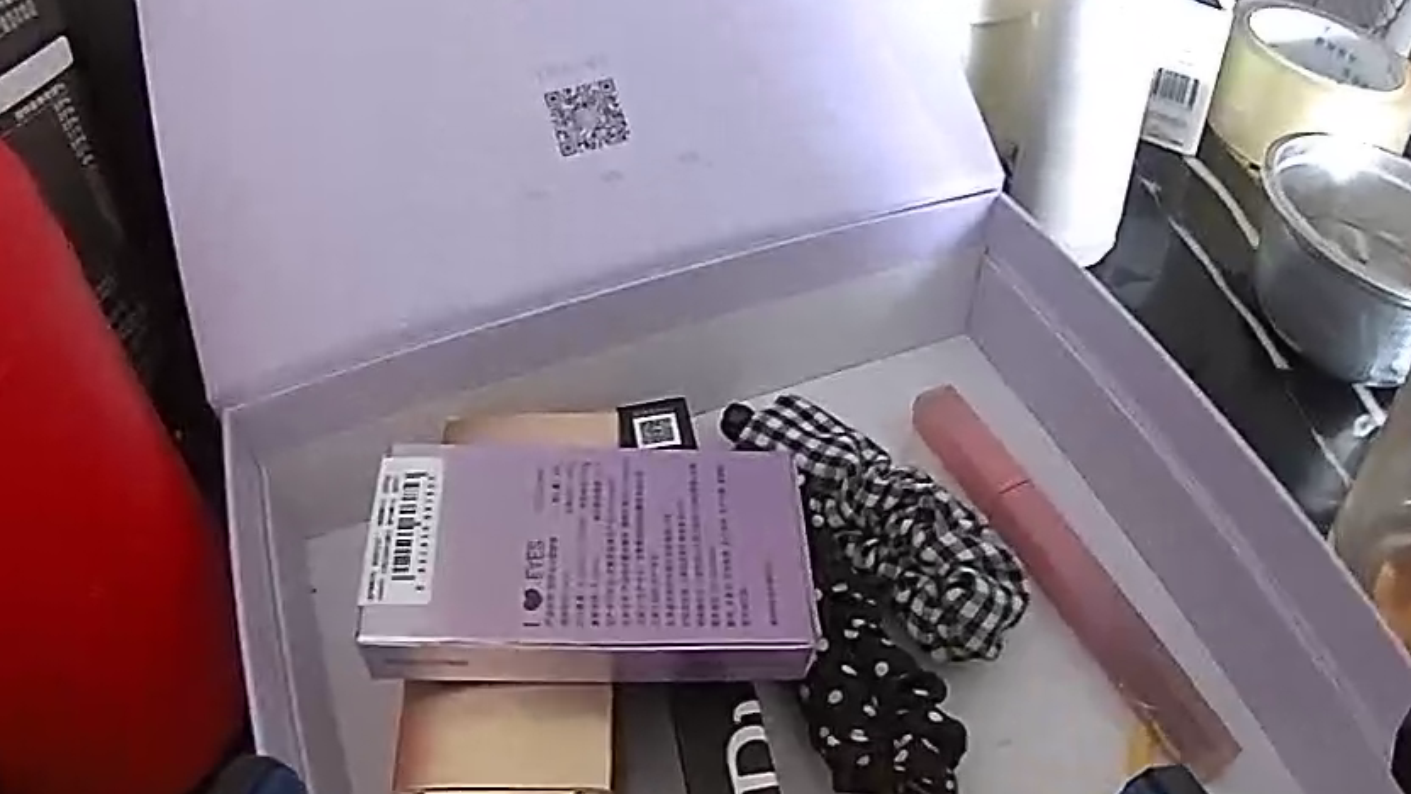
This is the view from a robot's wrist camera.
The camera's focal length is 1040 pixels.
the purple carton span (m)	0.090
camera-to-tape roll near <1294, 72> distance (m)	0.361
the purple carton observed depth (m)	0.204
